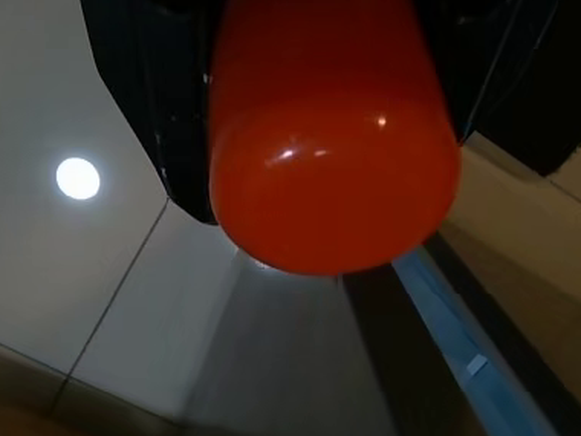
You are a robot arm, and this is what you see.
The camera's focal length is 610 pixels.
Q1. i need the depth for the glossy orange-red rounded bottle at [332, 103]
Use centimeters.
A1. 5.9

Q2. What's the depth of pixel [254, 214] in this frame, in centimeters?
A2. 6.4

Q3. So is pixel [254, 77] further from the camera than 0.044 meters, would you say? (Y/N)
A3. Y

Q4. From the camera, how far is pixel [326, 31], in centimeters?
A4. 6.3

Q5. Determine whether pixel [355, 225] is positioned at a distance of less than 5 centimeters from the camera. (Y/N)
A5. N

